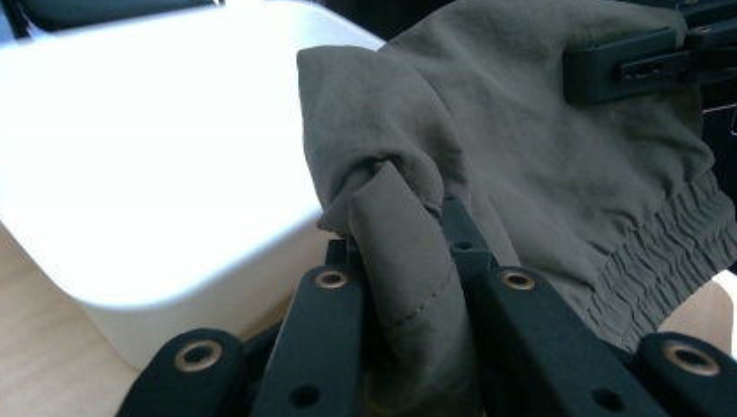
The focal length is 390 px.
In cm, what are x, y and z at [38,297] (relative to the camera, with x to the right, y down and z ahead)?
(-19.2, 5.2, 22.1)

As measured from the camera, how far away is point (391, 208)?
3.11 inches

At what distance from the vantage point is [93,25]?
772 mm

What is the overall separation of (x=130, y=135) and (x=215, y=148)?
0.064 m

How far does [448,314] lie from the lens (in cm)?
7.0

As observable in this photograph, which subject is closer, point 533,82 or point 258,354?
point 258,354

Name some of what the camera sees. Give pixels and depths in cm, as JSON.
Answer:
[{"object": "white bin", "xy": [150, 173], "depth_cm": 29.8}, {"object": "cloth", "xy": [402, 261], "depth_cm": 7.3}]

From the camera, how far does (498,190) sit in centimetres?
16.5

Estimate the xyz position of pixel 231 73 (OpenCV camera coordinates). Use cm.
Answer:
(-12.3, -12.1, 34.4)

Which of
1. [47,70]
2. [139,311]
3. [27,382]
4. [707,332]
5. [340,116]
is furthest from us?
[707,332]

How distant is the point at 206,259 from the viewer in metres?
0.259

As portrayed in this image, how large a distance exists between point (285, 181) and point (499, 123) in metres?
0.199

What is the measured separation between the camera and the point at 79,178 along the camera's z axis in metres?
0.281

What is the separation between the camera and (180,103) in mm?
319

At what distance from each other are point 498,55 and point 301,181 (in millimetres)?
199

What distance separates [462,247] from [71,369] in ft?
0.737

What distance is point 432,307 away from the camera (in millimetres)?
69

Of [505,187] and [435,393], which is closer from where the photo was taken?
[435,393]
